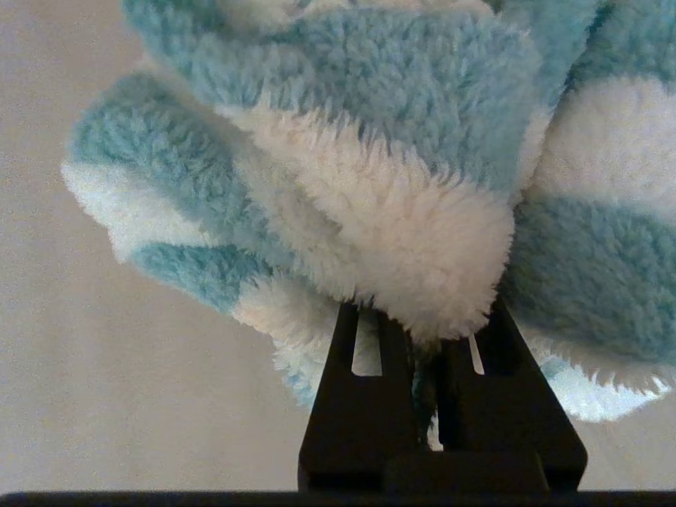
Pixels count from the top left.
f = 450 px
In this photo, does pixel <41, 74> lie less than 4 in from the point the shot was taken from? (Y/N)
N

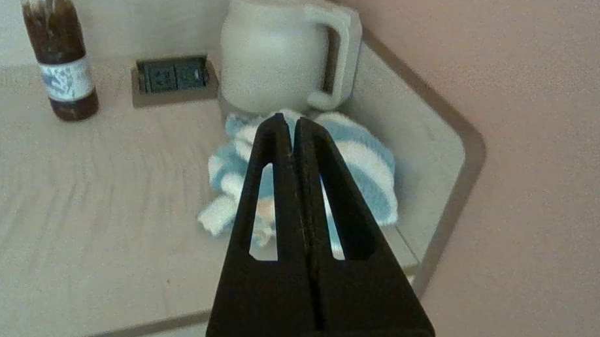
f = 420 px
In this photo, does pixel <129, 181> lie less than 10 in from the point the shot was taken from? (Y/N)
N

